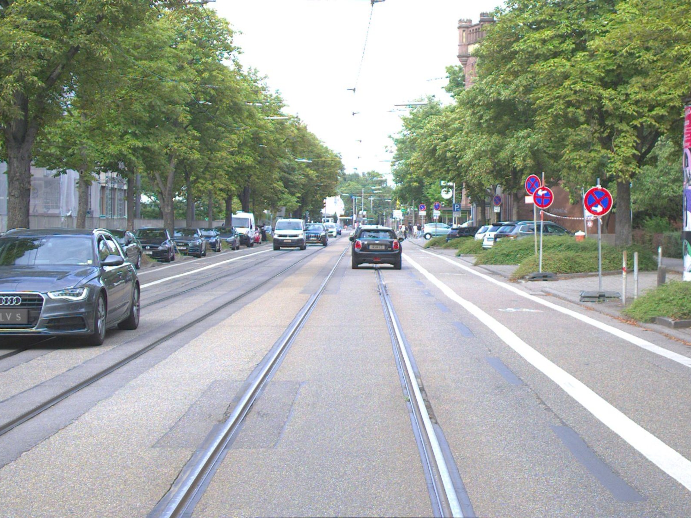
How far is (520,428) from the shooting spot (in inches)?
435

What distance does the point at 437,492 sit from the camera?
843 cm

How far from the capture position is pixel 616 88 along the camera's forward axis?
41505mm

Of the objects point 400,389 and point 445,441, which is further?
point 400,389

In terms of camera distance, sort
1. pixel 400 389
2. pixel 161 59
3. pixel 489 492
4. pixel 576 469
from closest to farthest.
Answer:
pixel 489 492
pixel 576 469
pixel 400 389
pixel 161 59

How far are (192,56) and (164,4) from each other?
22003mm

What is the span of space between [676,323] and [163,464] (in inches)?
572

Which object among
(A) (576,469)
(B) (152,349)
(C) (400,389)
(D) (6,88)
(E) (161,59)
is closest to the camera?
(A) (576,469)

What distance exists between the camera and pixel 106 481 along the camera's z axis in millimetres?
8606

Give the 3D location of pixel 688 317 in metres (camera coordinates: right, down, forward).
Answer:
(5.29, 0.90, 22.79)

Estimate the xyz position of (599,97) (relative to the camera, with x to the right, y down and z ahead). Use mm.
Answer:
(7096, -4484, 41321)

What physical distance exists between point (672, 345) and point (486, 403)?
778cm

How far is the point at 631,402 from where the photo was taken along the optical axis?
1294 cm

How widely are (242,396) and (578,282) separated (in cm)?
2718

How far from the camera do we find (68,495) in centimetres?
824

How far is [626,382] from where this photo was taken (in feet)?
48.0

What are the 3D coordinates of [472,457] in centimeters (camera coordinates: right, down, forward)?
(83, 130, 971)

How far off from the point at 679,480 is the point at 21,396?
6.20 metres

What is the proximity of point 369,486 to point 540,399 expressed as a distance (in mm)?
4740

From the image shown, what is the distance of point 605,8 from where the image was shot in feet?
143

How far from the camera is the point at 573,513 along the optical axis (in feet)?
25.6

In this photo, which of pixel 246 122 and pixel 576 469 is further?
pixel 246 122

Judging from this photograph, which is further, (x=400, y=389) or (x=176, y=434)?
(x=400, y=389)
